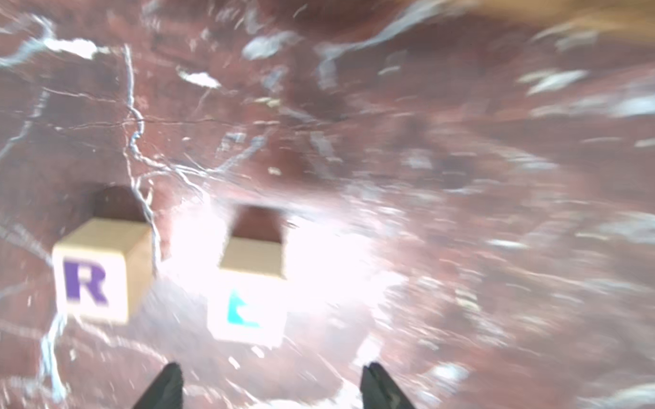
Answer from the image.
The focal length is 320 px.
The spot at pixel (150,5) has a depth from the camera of 4.5 in.
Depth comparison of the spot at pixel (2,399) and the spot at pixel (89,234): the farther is the spot at pixel (2,399).
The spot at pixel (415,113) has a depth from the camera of 5.6 in.
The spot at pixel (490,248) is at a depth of 6.6 in.
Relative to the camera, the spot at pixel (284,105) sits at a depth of 5.3 in.
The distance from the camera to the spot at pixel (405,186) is 6.0 in.
